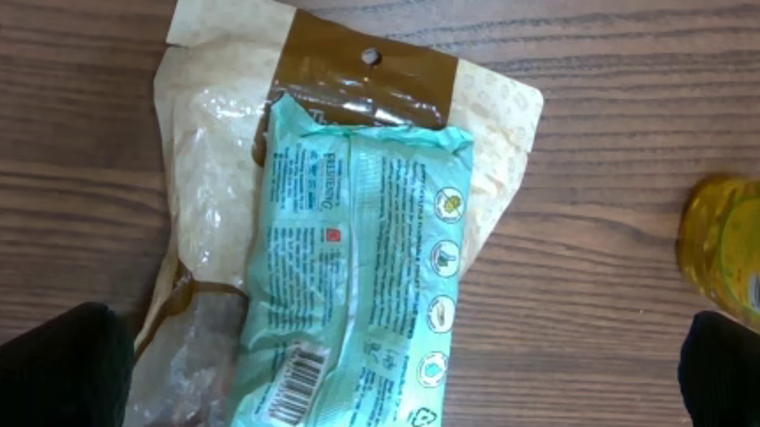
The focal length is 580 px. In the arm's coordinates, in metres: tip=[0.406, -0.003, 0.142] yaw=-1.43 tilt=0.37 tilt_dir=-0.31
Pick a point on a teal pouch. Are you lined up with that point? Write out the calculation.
Teal pouch: pixel (355, 254)
Spot straight below the gripper: (343, 196)
Error right in the image ≈ 0.004 m
Error up in the image ≈ -0.021 m
Image right, in the arm's axes = (cos(yaw), sin(yaw)) = (cos(-1.43), sin(-1.43)) = (0.140, -0.990)
Image up, in the arm's axes = (-sin(yaw), cos(yaw)) = (0.990, 0.140)
Move = error right · image right + error up · image up = 0.004 · (0.140, -0.990) + (-0.021) · (0.990, 0.140) = (-0.020, -0.007) m
Goal = tip + move = (0.406, -0.003) + (-0.020, -0.007) = (0.386, -0.010) m
Length of the move = √((-0.020)² + (-0.007)²) = 0.021 m
Lined up (within 0.02 m)? 0.021 ≥ 0.02, so no
